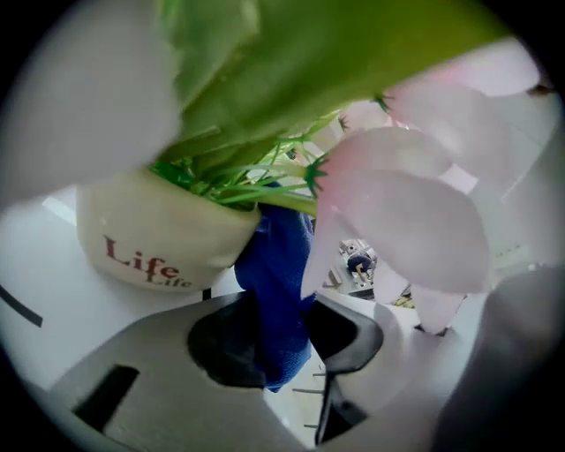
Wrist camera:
Give the 3D distance separating point <313, 302> and point <300, 321>.
Answer:
1.9 cm
What distance is point <313, 302> from the camera at?
Answer:
7.6 cm
Depth of point <324, 305> from the viewer?
Answer:
6.9 cm
What's the z-distance of point <300, 321> from the camera?
Answer:
7.9 cm
